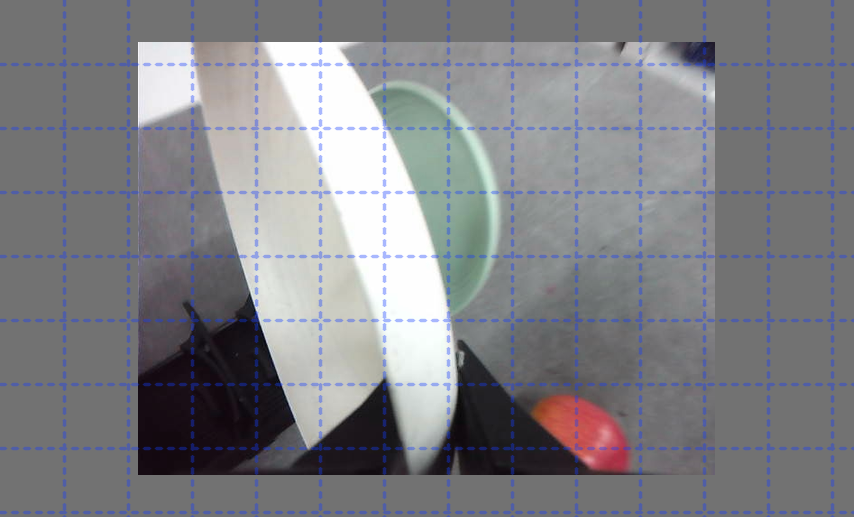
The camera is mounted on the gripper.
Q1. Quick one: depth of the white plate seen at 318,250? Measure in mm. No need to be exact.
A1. 187 mm

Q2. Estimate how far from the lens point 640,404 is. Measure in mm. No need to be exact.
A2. 374 mm

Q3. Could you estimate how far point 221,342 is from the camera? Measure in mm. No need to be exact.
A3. 365 mm

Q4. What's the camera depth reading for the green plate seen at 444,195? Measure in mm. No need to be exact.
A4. 349 mm

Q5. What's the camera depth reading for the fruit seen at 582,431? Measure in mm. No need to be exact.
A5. 290 mm

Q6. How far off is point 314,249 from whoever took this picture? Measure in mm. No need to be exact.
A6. 191 mm

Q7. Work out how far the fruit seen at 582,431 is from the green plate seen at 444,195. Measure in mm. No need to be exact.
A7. 208 mm

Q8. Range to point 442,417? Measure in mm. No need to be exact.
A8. 85 mm

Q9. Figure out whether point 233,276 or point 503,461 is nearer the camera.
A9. point 503,461

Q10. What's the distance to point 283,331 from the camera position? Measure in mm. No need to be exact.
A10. 231 mm

